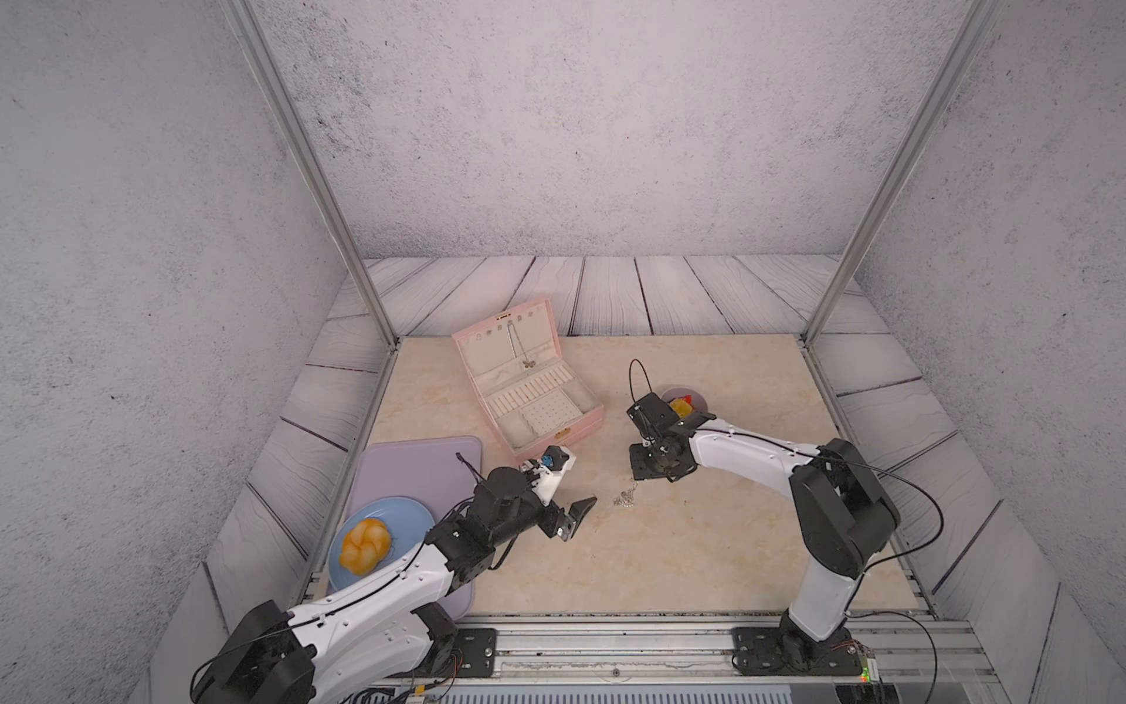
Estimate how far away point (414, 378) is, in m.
1.157
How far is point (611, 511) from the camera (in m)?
0.913
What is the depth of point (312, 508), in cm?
91.5
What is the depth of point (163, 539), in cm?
58.4
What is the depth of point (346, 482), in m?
1.021
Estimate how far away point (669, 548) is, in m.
0.862
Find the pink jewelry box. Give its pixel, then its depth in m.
(530, 399), 1.018 m
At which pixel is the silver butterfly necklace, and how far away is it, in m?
(511, 326), 0.978 m
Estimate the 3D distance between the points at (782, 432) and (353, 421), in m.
1.035
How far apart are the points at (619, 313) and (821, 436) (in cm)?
57.9
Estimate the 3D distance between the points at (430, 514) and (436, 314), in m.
0.561
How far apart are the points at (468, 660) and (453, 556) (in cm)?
27.7
